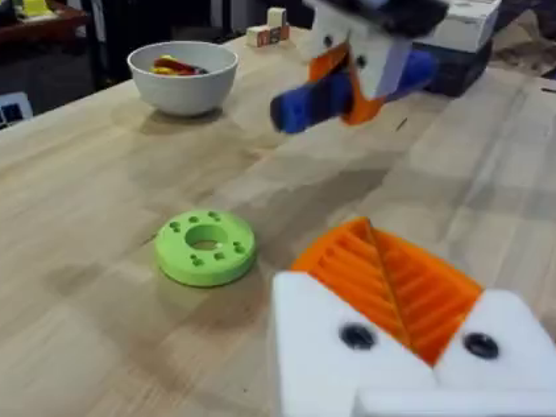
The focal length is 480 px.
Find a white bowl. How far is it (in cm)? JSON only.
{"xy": [182, 94], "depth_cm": 62.0}
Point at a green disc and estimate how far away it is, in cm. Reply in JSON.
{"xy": [206, 246], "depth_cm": 44.4}
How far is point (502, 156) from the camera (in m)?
0.612
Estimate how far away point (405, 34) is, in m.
0.372
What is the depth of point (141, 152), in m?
0.592
